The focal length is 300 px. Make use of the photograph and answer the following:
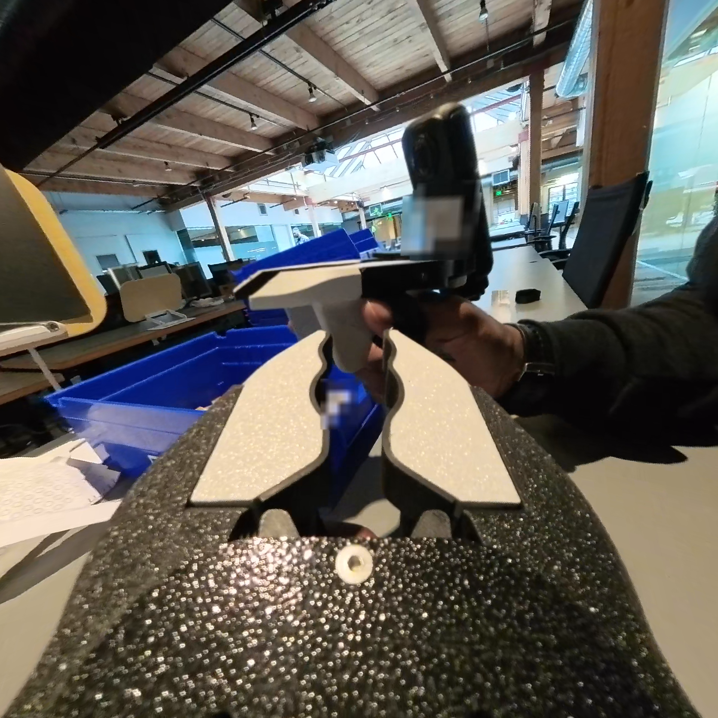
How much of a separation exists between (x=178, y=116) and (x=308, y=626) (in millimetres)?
6539

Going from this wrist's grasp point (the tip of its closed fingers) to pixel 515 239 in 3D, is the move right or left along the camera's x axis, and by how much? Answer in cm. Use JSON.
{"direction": "right", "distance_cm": 207.2}

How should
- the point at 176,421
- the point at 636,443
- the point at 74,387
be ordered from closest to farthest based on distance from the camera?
the point at 176,421
the point at 636,443
the point at 74,387

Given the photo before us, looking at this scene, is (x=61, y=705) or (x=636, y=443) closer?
(x=61, y=705)

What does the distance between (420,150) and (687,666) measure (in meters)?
0.285

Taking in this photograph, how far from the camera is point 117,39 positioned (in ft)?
6.673

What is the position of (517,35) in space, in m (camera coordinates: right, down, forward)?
(2.198, -4.476, 4.171)

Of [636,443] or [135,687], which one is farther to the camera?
[636,443]

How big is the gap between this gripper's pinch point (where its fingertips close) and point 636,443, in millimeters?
252

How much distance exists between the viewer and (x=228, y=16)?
3.149 metres

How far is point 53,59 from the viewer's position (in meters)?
2.331

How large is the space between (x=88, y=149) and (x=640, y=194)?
701.0 centimetres

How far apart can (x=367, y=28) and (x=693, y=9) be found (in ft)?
10.777

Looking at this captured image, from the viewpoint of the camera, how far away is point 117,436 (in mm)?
274

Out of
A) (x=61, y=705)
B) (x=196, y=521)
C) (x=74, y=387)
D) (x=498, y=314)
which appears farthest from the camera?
(x=498, y=314)

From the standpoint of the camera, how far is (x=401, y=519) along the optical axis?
0.213m

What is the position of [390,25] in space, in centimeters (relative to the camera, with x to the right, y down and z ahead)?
(40.1, -417.9, 378.1)

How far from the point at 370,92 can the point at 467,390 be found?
21.478 feet

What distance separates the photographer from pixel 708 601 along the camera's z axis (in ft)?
0.462

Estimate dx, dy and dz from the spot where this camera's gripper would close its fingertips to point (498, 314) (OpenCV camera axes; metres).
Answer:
(0.327, -0.093, 0.560)

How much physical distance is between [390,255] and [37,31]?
3.927 m

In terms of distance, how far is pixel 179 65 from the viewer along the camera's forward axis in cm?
355.1

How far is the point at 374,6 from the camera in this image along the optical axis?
3.434 meters

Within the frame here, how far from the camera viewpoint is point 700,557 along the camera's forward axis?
0.158m

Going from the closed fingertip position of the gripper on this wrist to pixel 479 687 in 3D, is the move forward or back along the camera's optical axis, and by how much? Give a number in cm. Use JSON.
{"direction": "back", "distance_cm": 10.5}

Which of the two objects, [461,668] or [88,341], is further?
[88,341]

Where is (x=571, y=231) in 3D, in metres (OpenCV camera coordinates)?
(2.825, -1.694, 3.996)
